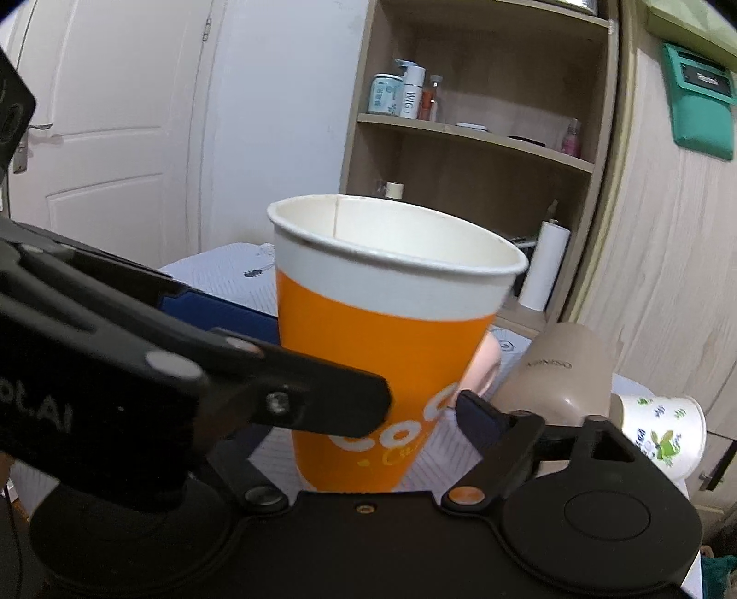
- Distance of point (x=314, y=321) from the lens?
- 9.8 centimeters.
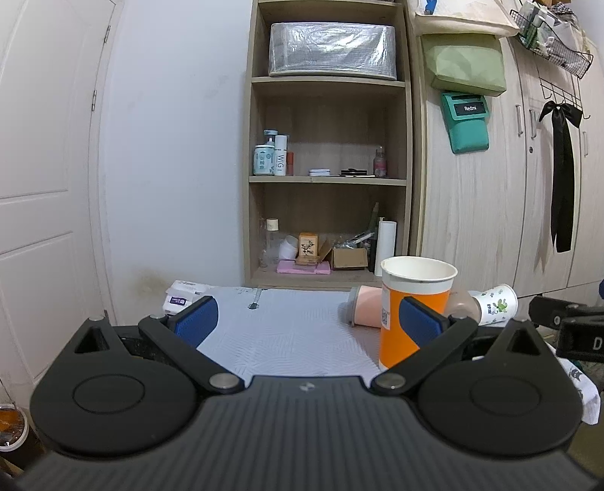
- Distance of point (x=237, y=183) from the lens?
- 112.7 centimeters.
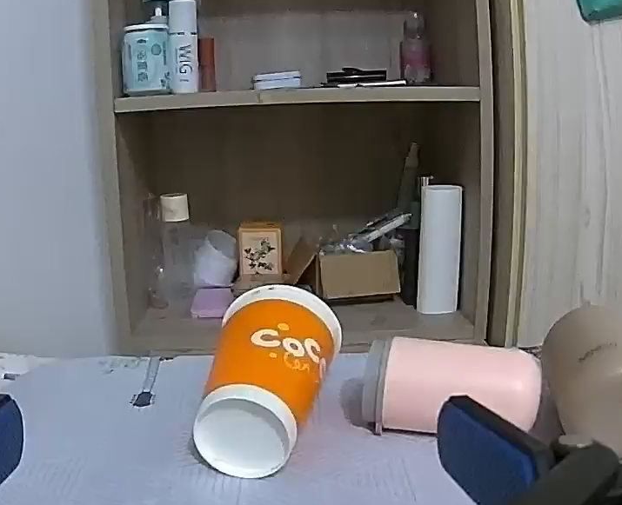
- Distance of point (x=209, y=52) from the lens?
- 82.4 centimeters.
